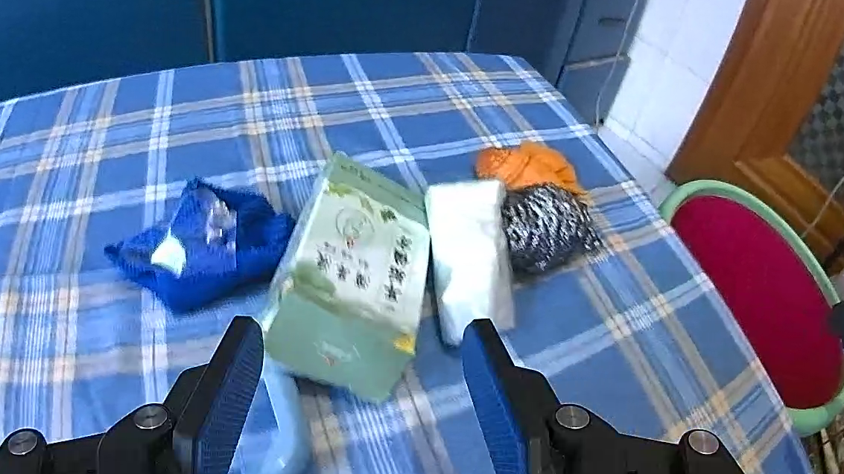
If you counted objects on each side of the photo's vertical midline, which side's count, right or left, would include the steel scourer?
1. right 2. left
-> 1
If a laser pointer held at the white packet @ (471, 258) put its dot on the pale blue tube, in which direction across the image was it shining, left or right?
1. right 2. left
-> 2
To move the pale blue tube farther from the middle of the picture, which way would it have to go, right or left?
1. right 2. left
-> 2
